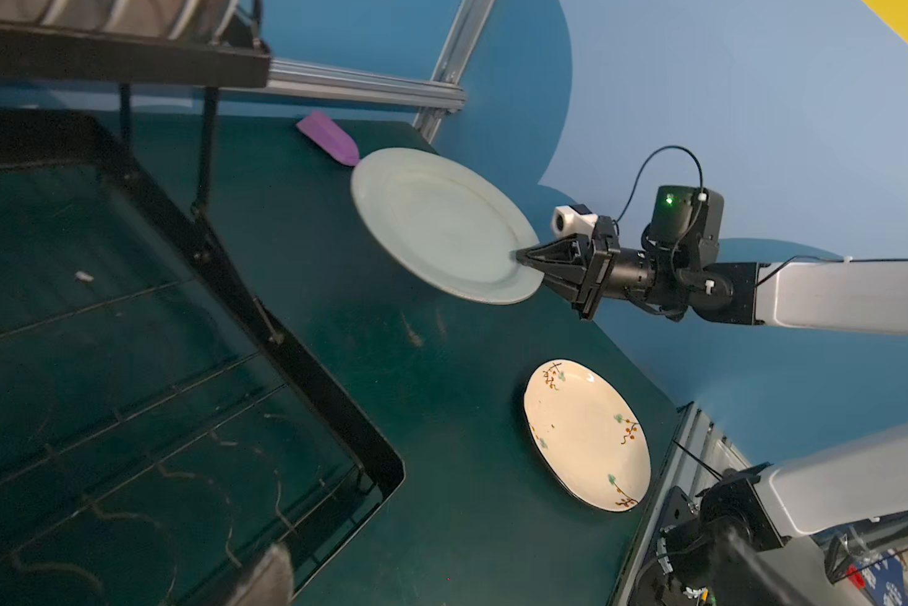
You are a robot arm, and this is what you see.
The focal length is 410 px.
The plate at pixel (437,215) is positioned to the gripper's left.
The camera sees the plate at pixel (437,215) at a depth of seventeen inches.
